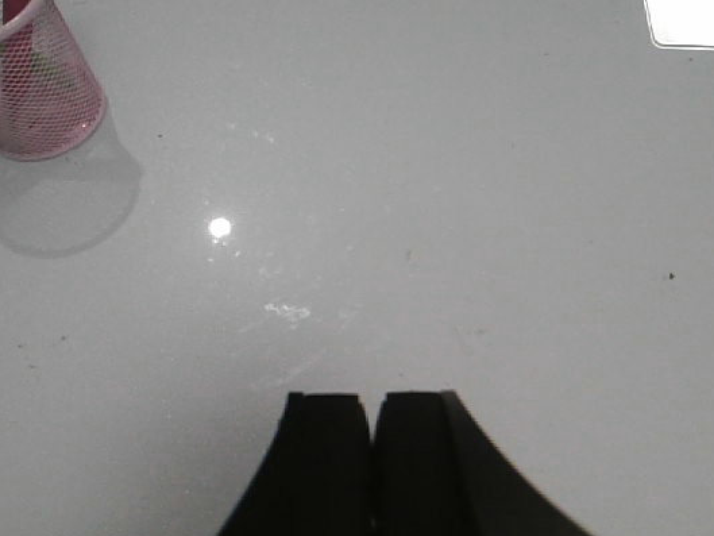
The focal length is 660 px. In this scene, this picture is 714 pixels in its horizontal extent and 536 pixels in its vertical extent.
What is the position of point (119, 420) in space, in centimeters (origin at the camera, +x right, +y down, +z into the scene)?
(-12.5, 8.0, 35.2)

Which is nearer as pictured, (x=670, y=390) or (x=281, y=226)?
(x=670, y=390)

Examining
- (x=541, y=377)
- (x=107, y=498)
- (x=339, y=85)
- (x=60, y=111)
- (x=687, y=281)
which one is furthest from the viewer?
(x=339, y=85)

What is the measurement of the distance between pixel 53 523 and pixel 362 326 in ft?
0.600

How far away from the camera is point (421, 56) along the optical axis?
1.530 ft

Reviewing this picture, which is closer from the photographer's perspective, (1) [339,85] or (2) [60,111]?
(2) [60,111]

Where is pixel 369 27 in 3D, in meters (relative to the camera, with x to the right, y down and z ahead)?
(0.009, -0.173, 0.480)

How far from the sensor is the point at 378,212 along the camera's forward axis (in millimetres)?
408

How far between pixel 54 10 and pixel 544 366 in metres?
0.339

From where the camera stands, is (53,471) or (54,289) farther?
(54,289)

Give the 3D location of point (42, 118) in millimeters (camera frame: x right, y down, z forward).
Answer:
(-191, -91, 407)

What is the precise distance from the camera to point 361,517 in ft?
0.273

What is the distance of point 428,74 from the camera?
1.503 feet

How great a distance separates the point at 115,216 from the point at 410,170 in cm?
18.5

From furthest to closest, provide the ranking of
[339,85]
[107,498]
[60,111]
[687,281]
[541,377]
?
[339,85] → [60,111] → [687,281] → [541,377] → [107,498]

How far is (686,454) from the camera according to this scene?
33.7cm

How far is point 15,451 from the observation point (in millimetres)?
347

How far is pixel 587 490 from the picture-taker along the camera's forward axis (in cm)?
33.0

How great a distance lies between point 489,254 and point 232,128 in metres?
0.187

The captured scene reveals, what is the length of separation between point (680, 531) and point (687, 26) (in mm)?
343

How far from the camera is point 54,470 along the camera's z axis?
34.2 cm

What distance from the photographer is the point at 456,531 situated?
0.083 metres

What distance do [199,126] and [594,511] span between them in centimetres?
32.7
